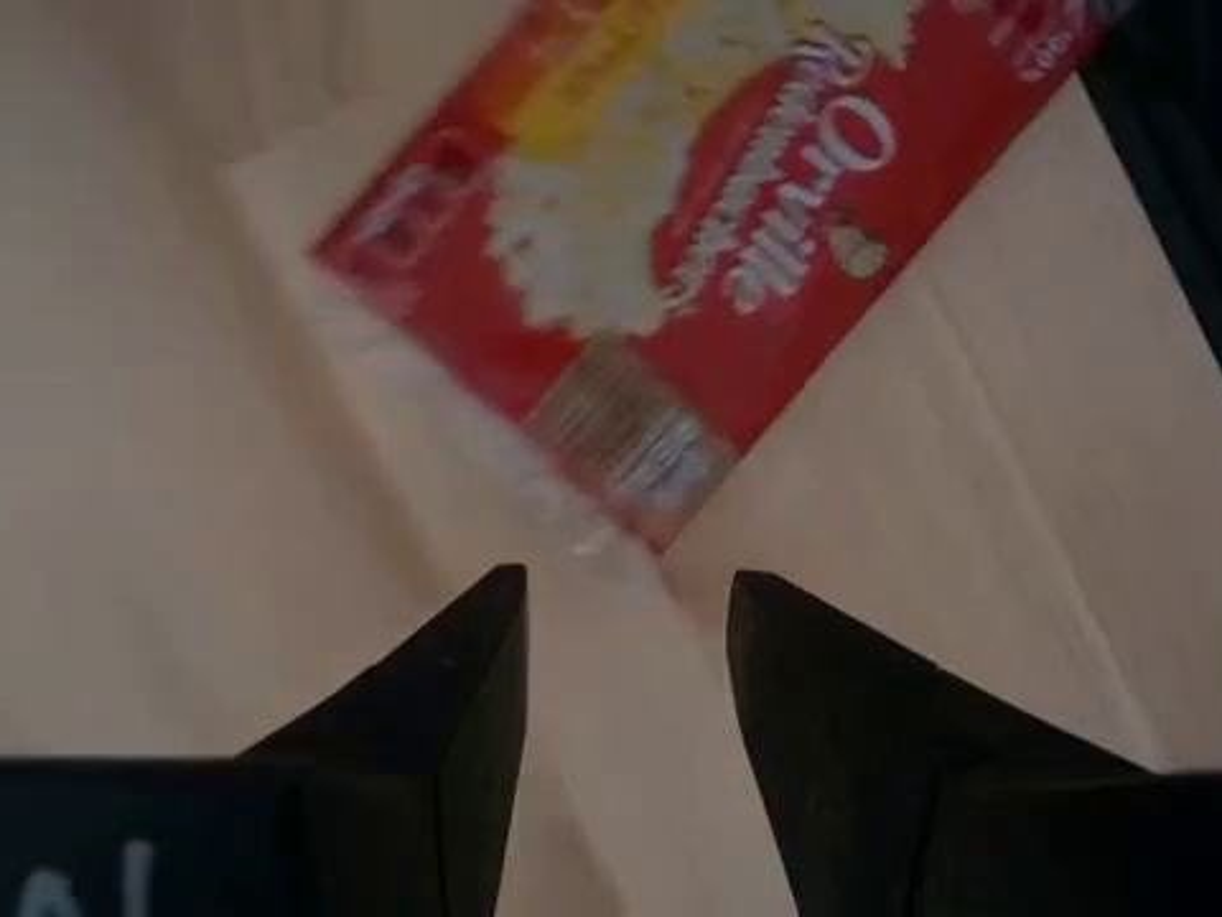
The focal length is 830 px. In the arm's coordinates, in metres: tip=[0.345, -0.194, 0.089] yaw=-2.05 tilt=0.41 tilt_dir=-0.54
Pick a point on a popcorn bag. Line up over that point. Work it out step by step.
Popcorn bag: pixel (653, 207)
Where the gripper would land: (601, 569)
Gap right in the picture ≈ 0.010 m
Gap up in the picture ≈ 0.080 m
Picture right, in the arm's axes = (cos(yaw), sin(yaw)) = (cos(-2.05), sin(-2.05)) = (-0.461, -0.887)
Picture up, in the arm's axes = (-sin(yaw), cos(yaw)) = (0.887, -0.461)
Move = gap right × picture right + gap up × picture up = 0.010 × (-0.461, -0.887) + 0.080 × (0.887, -0.461) = (0.066, -0.046) m
New position = tip + move = (0.345, -0.194) + (0.066, -0.046) = (0.411, -0.240) m
Distance to move = √(0.066² + (-0.046)²) = 0.080 m
Lined up to begin with (within 0.02 m)? 0.080 ≥ 0.02, so no
